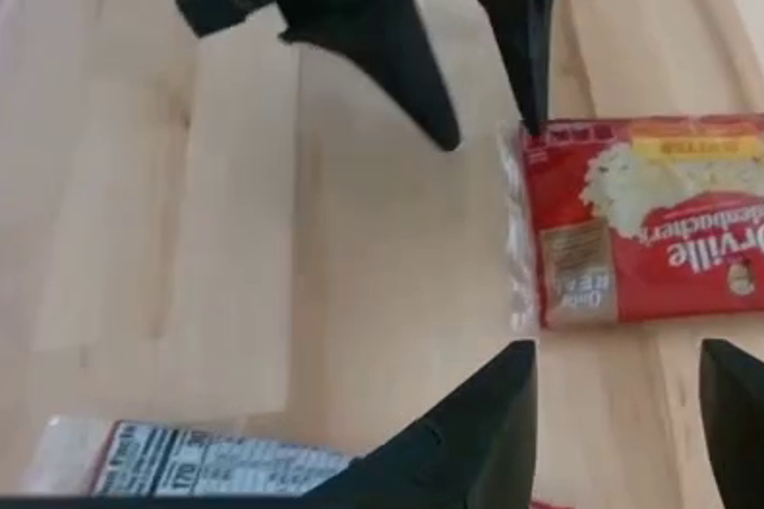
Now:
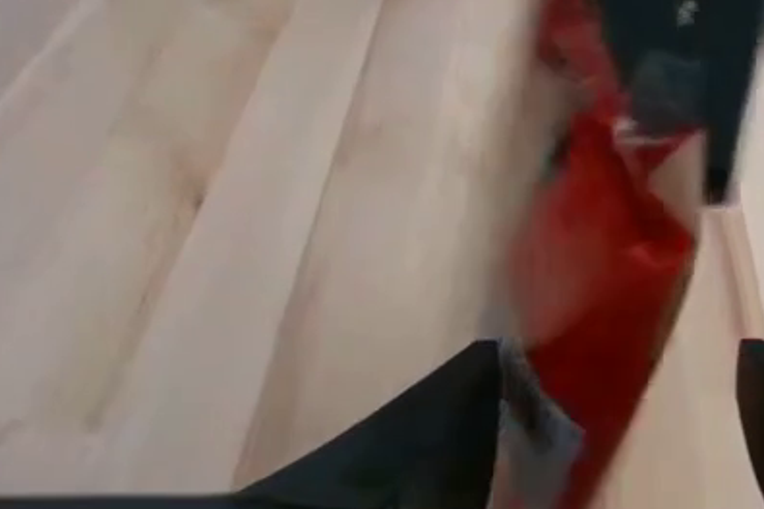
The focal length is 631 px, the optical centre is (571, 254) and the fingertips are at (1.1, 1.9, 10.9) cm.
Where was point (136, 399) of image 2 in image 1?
[186, 307]
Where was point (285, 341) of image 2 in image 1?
[301, 229]
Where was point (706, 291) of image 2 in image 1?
[696, 65]
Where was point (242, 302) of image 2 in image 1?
[253, 203]
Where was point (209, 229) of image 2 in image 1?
[205, 146]
